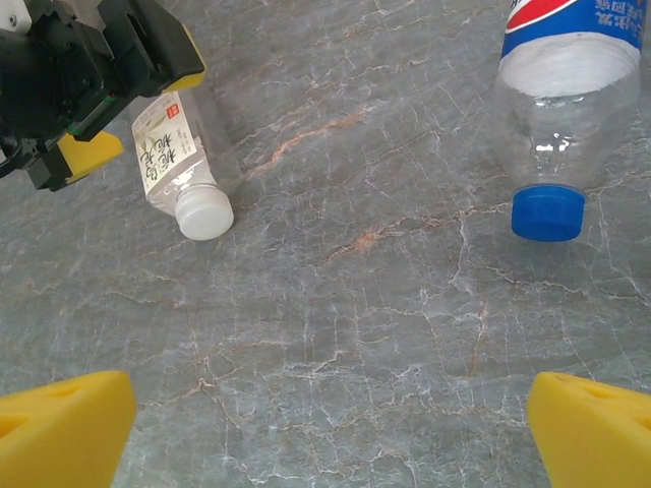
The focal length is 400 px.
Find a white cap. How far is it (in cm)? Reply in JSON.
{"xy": [204, 210], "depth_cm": 28.2}
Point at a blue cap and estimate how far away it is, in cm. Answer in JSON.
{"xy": [547, 210], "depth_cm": 17.8}
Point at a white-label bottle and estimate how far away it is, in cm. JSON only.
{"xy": [190, 173], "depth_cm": 28.9}
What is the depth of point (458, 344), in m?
0.21
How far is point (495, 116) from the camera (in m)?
0.22
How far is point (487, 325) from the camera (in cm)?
21.0
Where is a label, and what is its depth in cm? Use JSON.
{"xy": [164, 137], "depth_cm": 30.8}
